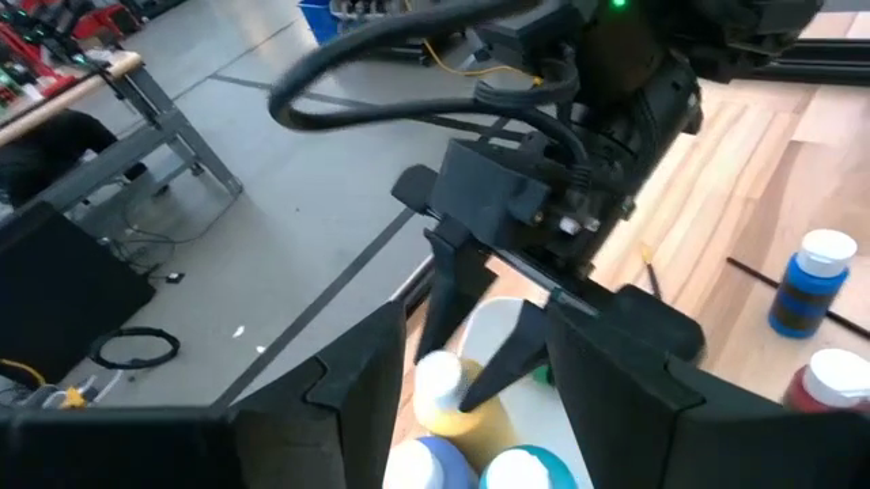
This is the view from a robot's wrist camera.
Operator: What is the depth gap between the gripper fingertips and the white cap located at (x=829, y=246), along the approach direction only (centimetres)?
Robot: 18.3 cm
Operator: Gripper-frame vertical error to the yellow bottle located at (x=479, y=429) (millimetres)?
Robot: down 129 mm
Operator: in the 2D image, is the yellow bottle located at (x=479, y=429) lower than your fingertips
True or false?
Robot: true
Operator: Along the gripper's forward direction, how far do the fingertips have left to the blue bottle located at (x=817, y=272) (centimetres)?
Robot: 18.4 cm
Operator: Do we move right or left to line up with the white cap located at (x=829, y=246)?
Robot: right
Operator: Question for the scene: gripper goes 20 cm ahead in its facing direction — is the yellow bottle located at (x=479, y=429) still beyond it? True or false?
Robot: false
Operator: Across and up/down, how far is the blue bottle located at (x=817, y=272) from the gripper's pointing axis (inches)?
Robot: right 10.0 in; down 2.5 in
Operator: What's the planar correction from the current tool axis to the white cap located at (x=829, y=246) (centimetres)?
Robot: right 25.5 cm; down 4.4 cm
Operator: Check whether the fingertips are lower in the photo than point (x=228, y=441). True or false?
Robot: false
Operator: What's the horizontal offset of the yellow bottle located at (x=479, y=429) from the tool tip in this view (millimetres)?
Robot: right 13 mm
